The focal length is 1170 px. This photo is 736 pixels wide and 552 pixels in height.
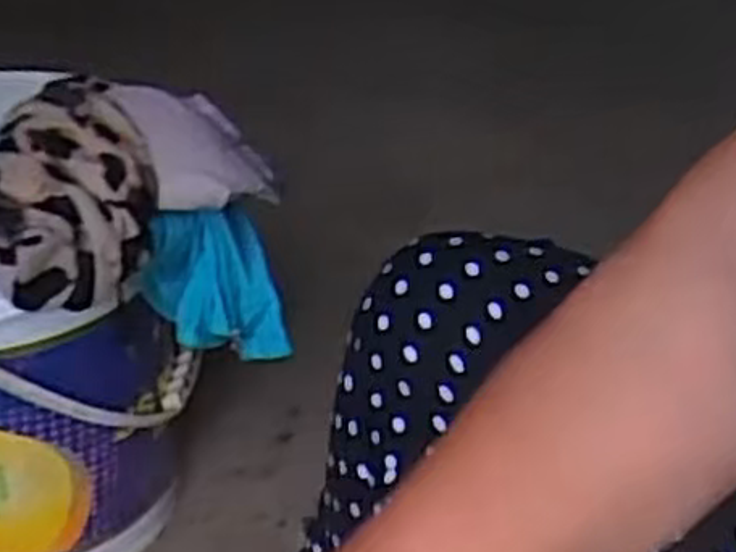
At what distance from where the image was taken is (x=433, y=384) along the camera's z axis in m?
0.540

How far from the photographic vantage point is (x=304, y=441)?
116.5 cm

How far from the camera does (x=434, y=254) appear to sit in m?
0.563

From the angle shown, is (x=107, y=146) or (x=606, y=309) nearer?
(x=606, y=309)

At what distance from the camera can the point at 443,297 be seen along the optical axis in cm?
54.5

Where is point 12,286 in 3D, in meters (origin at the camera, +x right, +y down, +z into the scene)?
(-0.228, 0.007, 0.763)

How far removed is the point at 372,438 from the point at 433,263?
0.094 meters

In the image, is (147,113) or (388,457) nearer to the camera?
(388,457)

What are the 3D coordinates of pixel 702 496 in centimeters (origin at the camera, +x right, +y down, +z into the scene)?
(11.0, 7.3, 38.1)

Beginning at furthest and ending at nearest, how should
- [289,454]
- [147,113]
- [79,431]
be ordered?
1. [289,454]
2. [79,431]
3. [147,113]

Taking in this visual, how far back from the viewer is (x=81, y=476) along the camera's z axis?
0.945m

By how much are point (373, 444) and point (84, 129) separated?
1.081ft

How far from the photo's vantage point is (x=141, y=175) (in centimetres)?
77.7

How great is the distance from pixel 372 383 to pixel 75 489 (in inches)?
18.08

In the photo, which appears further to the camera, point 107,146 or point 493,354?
point 107,146

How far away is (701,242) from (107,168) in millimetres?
487

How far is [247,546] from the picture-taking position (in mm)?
1033

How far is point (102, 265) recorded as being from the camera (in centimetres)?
74.6

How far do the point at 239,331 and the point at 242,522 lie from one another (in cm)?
25.6

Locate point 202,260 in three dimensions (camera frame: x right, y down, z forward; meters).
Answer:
(-0.120, -0.011, 0.859)

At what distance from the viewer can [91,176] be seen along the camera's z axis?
757 millimetres

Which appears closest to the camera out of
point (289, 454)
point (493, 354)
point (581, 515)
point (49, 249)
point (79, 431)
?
point (581, 515)

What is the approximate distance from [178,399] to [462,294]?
50.6 centimetres
